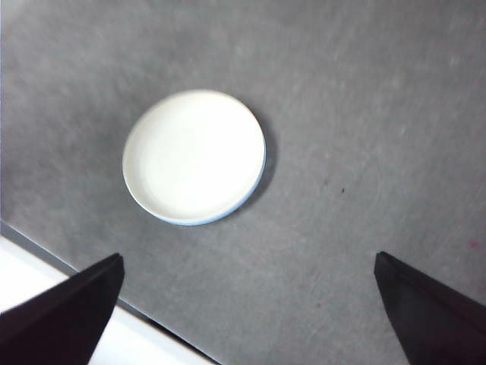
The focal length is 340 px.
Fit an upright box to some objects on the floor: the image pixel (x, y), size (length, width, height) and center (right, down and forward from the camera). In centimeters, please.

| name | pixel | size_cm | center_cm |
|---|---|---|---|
| white plate | [194, 157] | [21.0, 20.2, 2.2] | [-7.3, -4.0, 50.3] |

